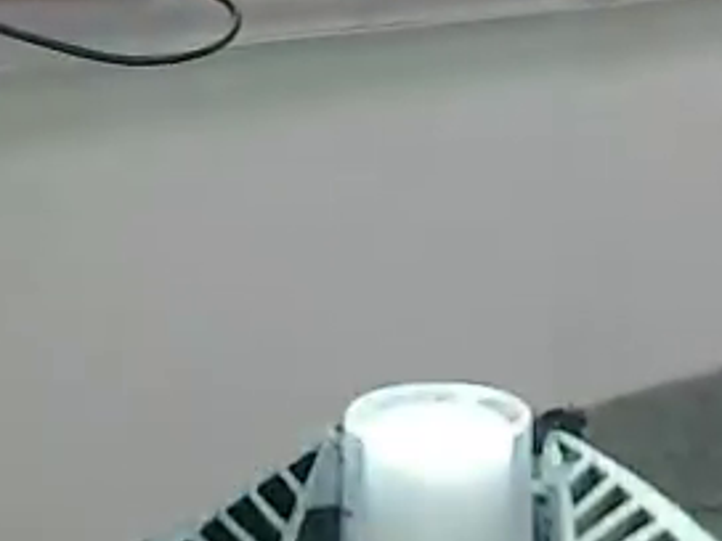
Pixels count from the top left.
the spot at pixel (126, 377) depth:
51.0 cm.
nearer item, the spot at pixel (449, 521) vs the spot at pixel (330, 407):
The spot at pixel (449, 521).
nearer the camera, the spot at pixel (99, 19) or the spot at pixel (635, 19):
The spot at pixel (99, 19).
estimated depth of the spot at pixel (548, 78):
54.8 cm.
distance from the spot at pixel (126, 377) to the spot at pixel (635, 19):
28.2 cm.
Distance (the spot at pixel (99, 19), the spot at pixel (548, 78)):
23.6 cm.
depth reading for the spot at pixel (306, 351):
55.0 cm.
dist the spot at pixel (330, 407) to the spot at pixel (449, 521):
44.5 cm.
